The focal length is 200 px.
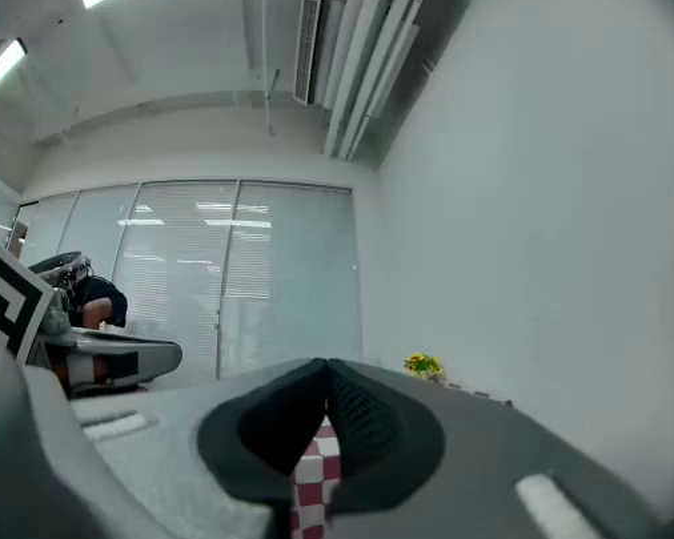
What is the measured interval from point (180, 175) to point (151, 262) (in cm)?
84.4

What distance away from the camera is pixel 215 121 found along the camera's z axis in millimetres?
1629

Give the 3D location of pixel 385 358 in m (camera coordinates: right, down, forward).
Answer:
(0.378, 0.692, 1.480)

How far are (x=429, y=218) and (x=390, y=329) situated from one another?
867 millimetres

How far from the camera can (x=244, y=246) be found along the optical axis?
4.750 ft

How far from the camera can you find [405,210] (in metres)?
1.387

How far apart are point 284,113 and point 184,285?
2.014 m

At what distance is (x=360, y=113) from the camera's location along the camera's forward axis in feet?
4.431

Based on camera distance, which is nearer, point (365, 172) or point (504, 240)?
point (504, 240)

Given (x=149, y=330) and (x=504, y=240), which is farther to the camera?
(x=149, y=330)

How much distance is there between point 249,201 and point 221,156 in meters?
0.607

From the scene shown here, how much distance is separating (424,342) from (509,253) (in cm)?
70.2

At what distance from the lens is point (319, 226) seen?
1.623m

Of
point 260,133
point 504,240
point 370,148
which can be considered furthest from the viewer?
point 370,148

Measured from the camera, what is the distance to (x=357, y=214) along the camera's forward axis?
1715 mm

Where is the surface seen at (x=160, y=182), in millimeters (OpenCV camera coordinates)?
(-1613, -783, 1375)

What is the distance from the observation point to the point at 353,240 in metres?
1.666

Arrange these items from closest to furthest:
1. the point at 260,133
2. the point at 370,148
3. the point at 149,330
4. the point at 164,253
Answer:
the point at 149,330, the point at 164,253, the point at 260,133, the point at 370,148

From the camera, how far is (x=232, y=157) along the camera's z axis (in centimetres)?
158.3

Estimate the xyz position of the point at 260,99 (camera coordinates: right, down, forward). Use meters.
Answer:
(-0.825, -1.867, 1.699)

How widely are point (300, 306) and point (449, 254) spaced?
103.4 centimetres

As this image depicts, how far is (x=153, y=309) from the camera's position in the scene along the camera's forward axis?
1170mm
